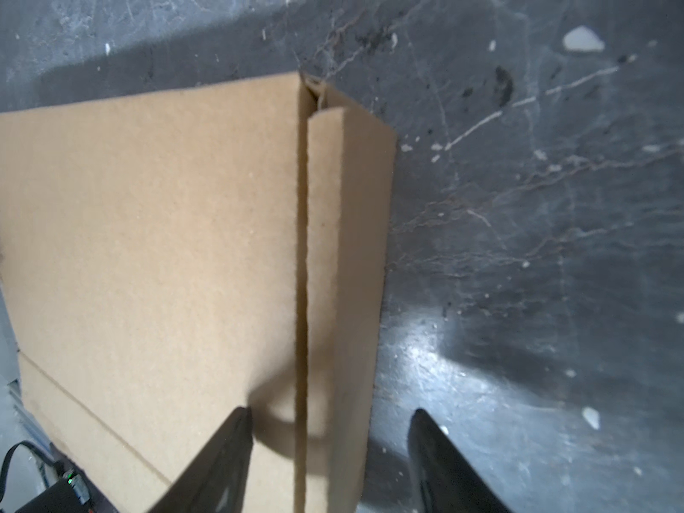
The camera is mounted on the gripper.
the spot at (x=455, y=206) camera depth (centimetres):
10.2
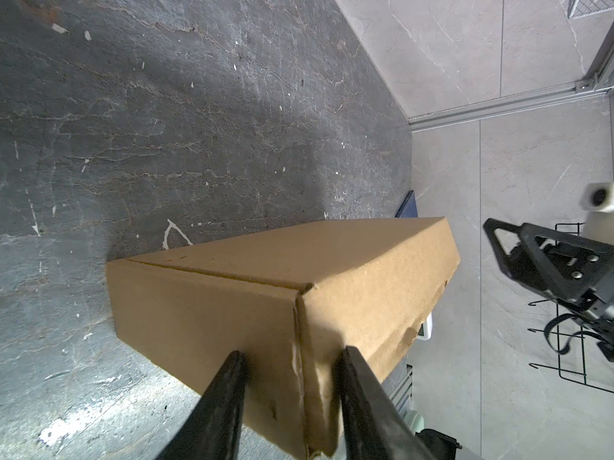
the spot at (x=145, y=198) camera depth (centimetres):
18.6
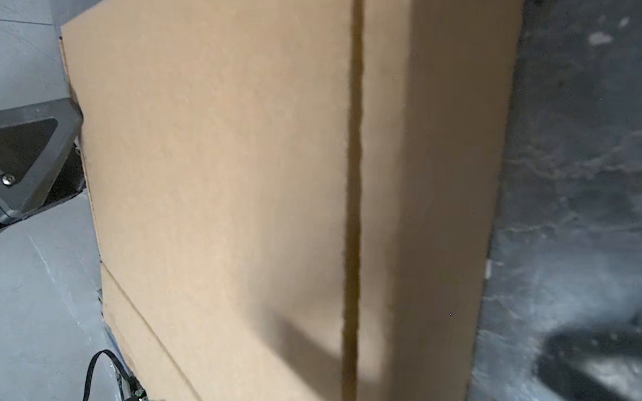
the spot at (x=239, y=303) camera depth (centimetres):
11.9
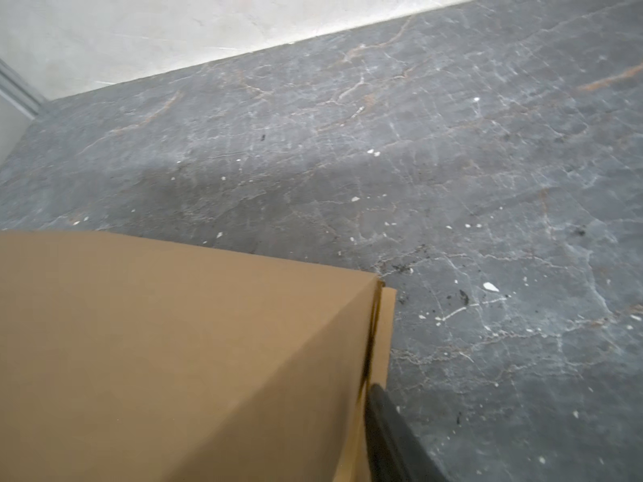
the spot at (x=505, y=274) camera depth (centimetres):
19.5
